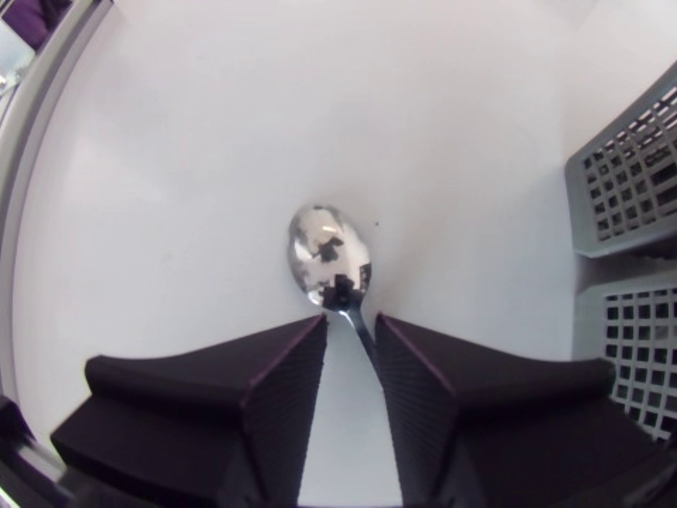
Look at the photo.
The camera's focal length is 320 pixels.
1. What's the 3D distance the spot at pixel (342, 215) to the metal spoon located at (329, 261)? (in mm) No need to be exact. Reply in plain English.
About 18 mm.
2. Along the viewing direction, how far away is the metal spoon located at (329, 261)? (in mm) No need to be exact. Reply in plain English.
That's 114 mm.
3. If you measured straight from the spot at pixel (284, 267) to the spot at pixel (263, 251) with a ruler, what would you get? (in mm) No need to be exact. Reply in plain English.
They're about 11 mm apart.
4. distance from camera to the spot at pixel (85, 188)? (in mm) No need to be exact. Reply in plain English.
Estimated at 137 mm.
5. At what distance from the camera does the spot at pixel (342, 215) appear? (in mm) No need to be exact. Reply in plain English.
Close to 119 mm.
6. So how far away from us is the spot at pixel (263, 251) in this picture? (in mm) No need to be exact. Reply in plain English.
I'd say 124 mm.
7. What depth does the camera see the spot at pixel (381, 172) at? (in mm) No need to be exact. Reply in plain English.
It's 126 mm away.
